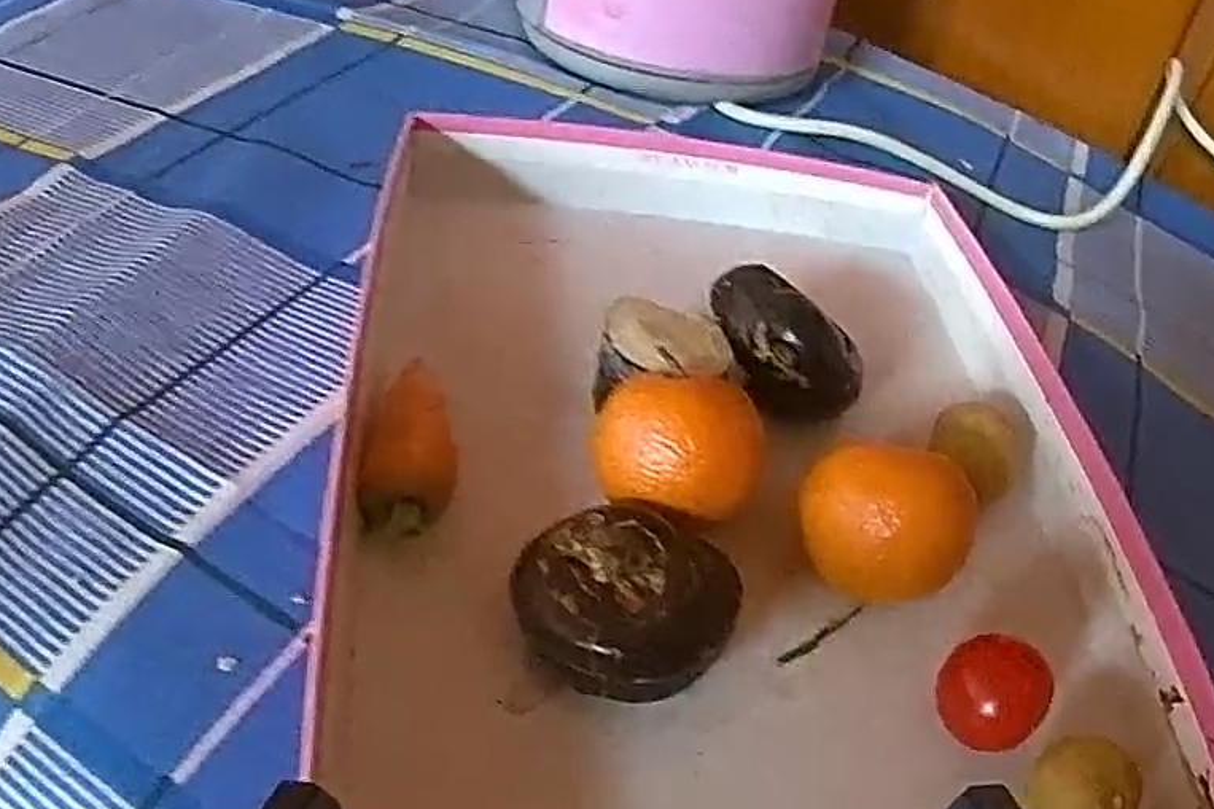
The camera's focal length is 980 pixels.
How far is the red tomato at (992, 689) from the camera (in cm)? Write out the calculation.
Real span ~ 2.5 cm
Opposite edges: (961, 743), (1023, 640)
Span in the image = sqrt((1023 - 961)**2 + (743 - 640)**2) = 120 px
Distance = focal length * real span / span in the image = 980 * 2.5 / 120 = 20.4 cm
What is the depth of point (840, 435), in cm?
26.4
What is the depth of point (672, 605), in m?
0.184
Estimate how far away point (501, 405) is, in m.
0.246
